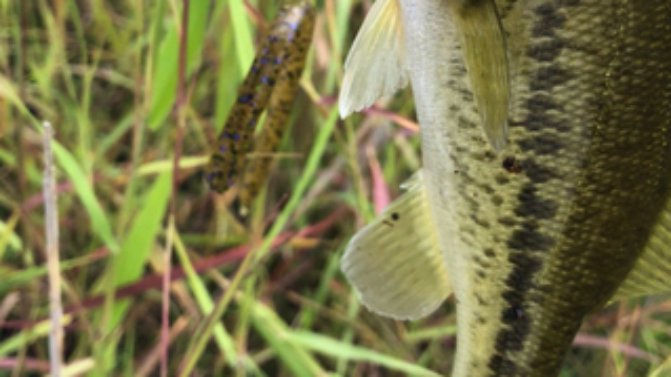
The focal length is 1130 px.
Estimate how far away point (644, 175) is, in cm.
16.7
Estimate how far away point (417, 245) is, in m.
0.185
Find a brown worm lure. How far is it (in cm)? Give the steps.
Pixel: (259, 100)
Edge pixels: (226, 190), (301, 1)
Apparent span = sqrt((301 - 226)^2 + (190 - 1)^2) = 203 px
Physical span ≈ 3.2 cm
Depth = focal length * physical span / apparent span = 1130 * 3.2 / 203 = 17.8 cm
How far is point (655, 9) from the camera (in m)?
0.159
